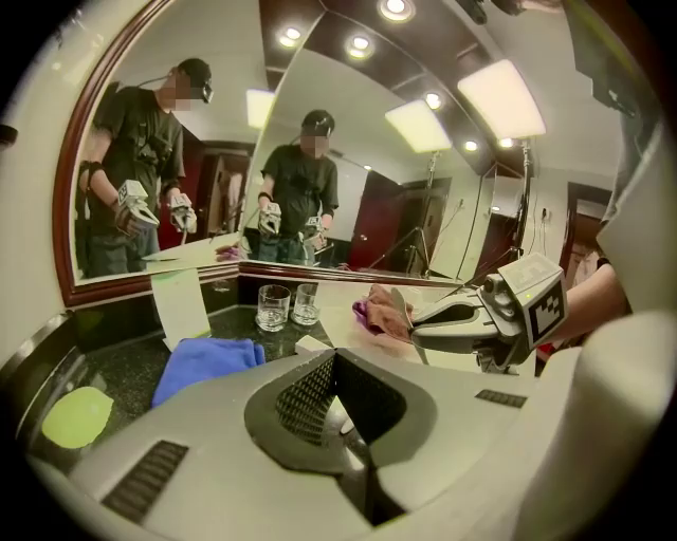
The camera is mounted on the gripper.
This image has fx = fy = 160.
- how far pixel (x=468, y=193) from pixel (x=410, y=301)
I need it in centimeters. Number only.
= 155.0
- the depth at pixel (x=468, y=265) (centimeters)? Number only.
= 128.0
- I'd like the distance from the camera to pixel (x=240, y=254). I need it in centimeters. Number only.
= 38.3
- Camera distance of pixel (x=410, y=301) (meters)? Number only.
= 0.611
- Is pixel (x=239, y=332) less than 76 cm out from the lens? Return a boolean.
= true
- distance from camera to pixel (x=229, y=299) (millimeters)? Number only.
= 379
